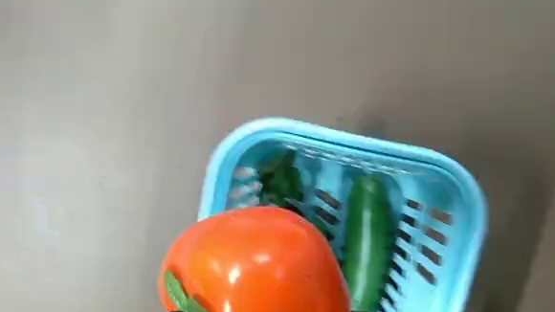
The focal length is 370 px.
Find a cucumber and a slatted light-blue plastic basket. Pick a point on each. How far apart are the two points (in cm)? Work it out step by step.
Cucumber: at (369, 214), depth ≈ 37.7 cm
Slatted light-blue plastic basket: at (437, 201), depth ≈ 31.2 cm
Offset across the image ≈ 4.6 cm
Depth offset = 37.7 - 31.2 = 6.5 cm
Distance = √(offset across the image² + depth offset²) = √(4.6² + 6.5²) = 8.0 cm
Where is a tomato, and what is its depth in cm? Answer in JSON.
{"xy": [258, 267], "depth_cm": 12.6}
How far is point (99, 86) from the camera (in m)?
0.408
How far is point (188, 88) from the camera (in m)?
0.405
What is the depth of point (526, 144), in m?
0.399
